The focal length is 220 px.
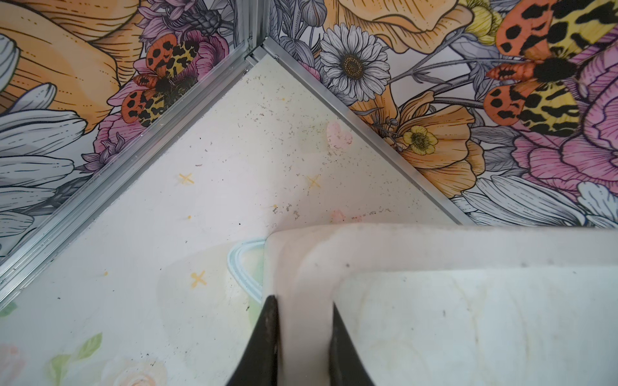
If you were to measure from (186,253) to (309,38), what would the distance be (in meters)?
0.380

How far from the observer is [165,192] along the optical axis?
316mm

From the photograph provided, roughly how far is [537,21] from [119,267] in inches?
20.67

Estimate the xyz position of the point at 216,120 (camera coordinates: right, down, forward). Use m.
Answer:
(-0.142, -0.103, 0.355)

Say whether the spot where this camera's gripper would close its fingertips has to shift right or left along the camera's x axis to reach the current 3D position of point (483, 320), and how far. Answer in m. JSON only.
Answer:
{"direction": "right", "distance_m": 0.105}

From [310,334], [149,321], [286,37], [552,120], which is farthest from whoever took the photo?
[286,37]

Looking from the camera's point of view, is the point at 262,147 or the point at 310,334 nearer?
the point at 310,334

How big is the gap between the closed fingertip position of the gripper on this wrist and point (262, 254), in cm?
23.6

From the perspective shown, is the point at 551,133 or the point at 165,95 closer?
the point at 551,133

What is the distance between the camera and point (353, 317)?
117 millimetres

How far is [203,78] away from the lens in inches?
14.43

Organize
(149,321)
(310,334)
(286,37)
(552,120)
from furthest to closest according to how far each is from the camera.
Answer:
(286,37), (149,321), (552,120), (310,334)

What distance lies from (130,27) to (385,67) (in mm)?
324

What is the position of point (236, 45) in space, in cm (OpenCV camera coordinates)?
(-11.8, -23.4, 38.1)

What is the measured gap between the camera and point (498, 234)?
0.095 meters

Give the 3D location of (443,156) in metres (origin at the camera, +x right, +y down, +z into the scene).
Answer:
(0.238, -0.048, 0.368)

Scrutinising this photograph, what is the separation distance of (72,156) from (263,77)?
0.944ft

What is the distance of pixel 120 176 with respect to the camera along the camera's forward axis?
1.024ft

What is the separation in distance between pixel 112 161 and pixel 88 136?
5.0cm

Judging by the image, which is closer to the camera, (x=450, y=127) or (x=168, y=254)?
(x=168, y=254)

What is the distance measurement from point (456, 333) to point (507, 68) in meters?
0.264

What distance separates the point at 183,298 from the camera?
291mm

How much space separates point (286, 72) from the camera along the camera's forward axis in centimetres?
40.0

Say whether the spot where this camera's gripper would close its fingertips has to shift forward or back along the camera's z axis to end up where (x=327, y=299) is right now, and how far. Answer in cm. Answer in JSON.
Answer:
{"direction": "back", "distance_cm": 1.7}

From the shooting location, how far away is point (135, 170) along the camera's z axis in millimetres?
317

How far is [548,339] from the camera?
5.23 inches

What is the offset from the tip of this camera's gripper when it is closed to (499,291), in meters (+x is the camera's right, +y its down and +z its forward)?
(0.113, 0.006, 0.029)
